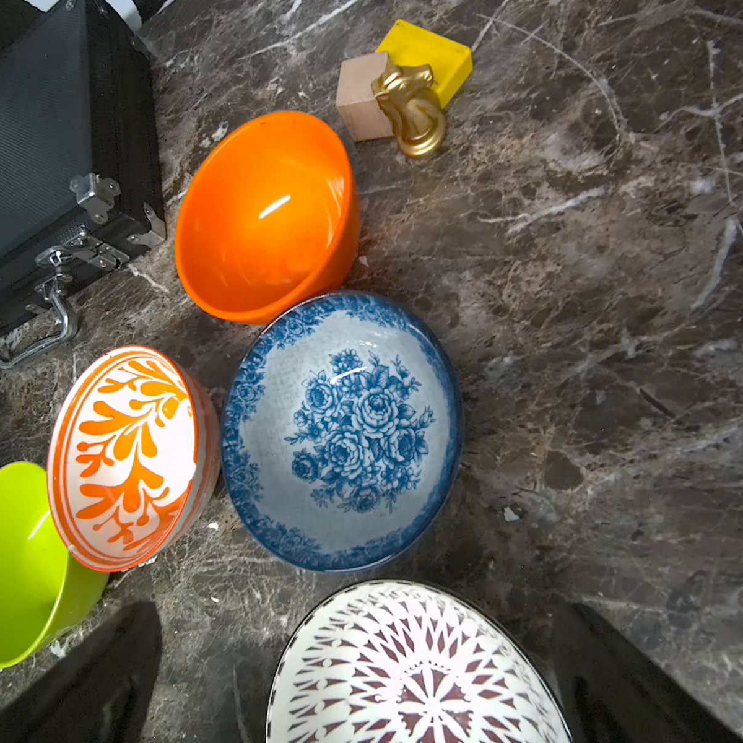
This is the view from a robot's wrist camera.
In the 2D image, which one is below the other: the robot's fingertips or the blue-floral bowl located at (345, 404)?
the robot's fingertips
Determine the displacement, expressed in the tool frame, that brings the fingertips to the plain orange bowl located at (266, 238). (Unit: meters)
left by 0.055 m, up by 0.046 m, forward by 0.208 m
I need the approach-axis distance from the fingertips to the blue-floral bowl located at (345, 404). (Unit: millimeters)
about 142 mm
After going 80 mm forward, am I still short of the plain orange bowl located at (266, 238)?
yes
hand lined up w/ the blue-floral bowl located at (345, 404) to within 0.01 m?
no
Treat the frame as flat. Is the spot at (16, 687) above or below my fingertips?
below
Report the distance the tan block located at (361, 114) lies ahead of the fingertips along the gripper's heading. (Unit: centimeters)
about 23.3 cm
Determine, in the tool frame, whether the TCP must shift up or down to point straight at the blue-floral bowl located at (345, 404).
down
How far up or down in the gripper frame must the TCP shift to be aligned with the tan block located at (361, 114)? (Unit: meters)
up by 0.110 m
